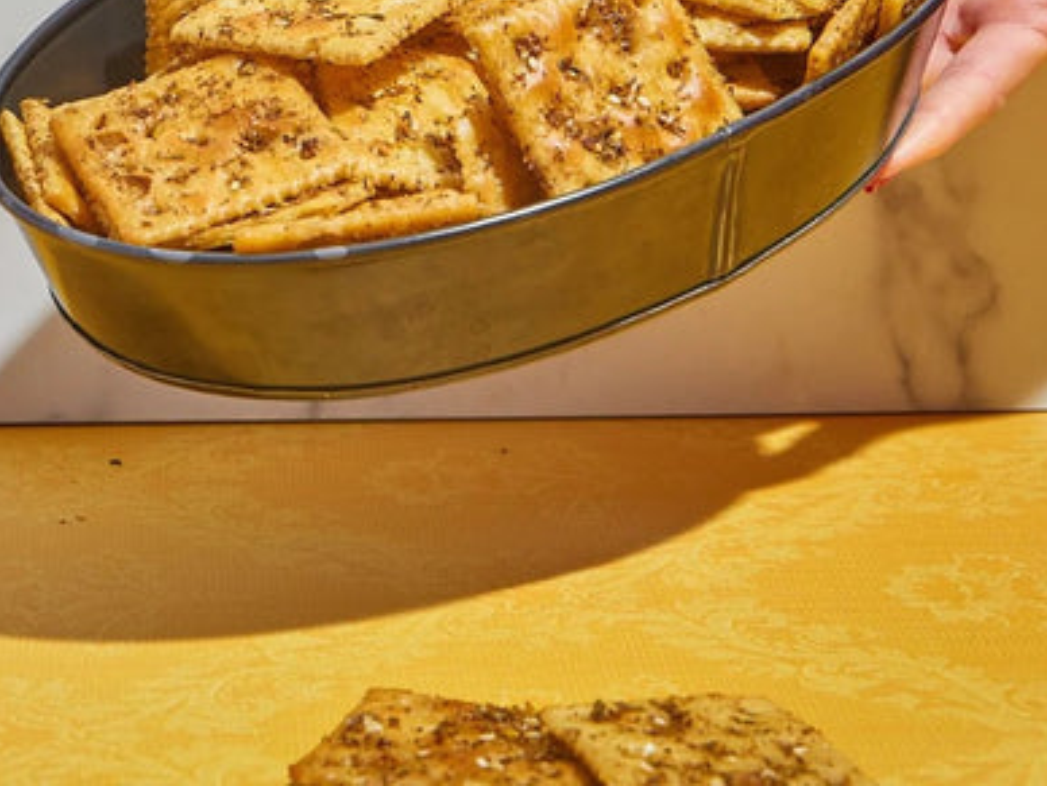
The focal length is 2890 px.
Q: How far away from the viewer does the oval metal tin sit (inches)? Answer in JSON.
A: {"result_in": 23.9}
